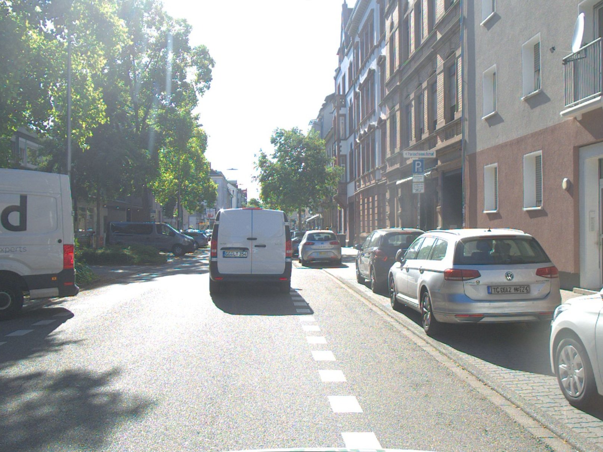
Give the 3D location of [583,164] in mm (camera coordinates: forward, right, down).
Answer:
(13520, 6279, -1306)

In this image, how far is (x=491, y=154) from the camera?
60.8ft

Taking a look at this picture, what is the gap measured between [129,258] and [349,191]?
26509mm

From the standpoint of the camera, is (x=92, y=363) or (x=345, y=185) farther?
(x=345, y=185)

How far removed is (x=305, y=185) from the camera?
39.1 m

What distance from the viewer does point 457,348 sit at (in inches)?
307

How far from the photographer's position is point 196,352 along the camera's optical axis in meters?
7.39

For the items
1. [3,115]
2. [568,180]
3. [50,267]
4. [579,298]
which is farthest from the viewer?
[3,115]

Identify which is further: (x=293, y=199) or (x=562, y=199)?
(x=293, y=199)

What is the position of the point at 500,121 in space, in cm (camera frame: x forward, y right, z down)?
(1779, 584, -292)

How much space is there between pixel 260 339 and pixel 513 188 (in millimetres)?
11068

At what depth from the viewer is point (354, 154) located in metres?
47.0

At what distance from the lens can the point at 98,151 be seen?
2678 centimetres

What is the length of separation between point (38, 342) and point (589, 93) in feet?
38.7

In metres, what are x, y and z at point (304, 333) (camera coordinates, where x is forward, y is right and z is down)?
(8.78, 0.04, 1.48)

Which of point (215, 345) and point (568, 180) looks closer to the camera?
point (215, 345)

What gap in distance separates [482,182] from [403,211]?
11.7 metres

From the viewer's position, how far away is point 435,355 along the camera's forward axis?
25.2 ft

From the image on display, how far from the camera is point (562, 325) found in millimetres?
5543

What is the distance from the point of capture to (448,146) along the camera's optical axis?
2239cm

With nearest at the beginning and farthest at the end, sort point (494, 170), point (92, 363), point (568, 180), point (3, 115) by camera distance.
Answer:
1. point (92, 363)
2. point (568, 180)
3. point (3, 115)
4. point (494, 170)

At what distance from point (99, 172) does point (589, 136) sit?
68.5 ft

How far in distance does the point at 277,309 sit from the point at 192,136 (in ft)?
114
